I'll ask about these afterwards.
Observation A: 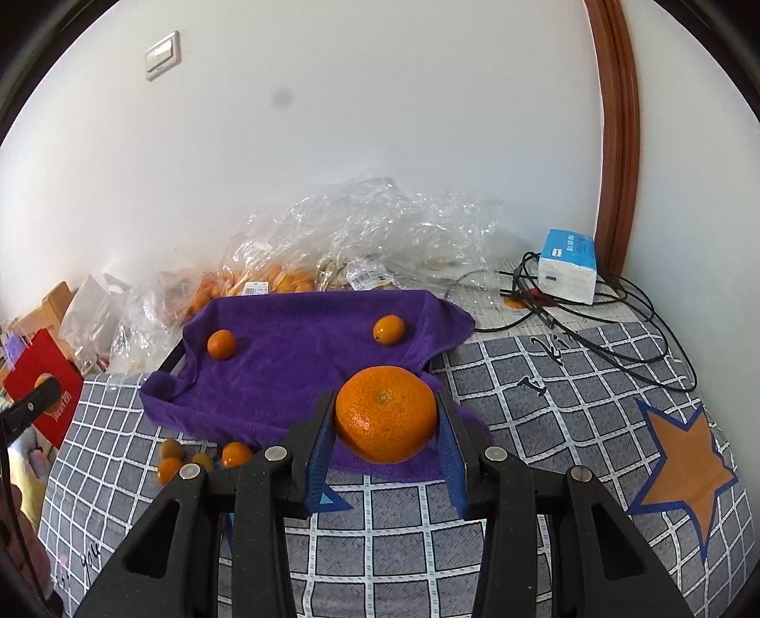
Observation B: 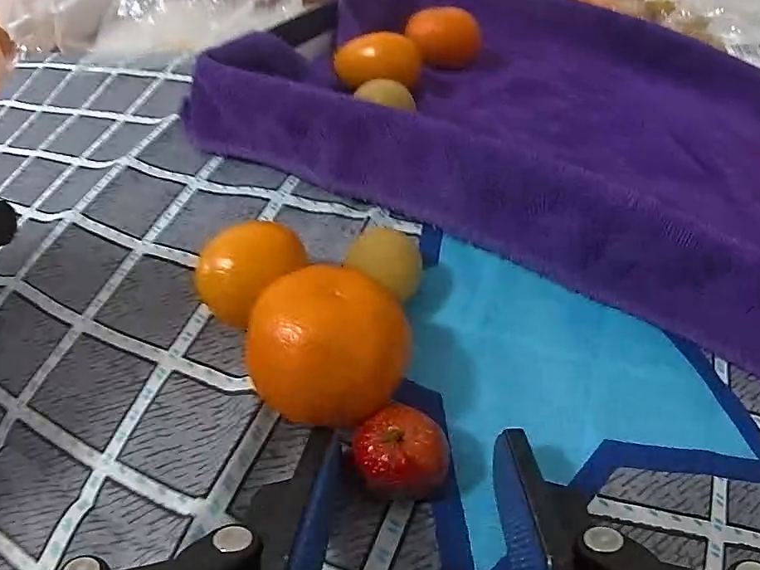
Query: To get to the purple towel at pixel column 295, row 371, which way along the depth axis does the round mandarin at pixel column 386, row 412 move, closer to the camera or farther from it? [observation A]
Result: farther
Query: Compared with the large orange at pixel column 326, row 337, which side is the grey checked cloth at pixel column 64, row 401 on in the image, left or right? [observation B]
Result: left
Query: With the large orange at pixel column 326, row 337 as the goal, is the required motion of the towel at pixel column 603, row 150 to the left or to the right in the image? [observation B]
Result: left
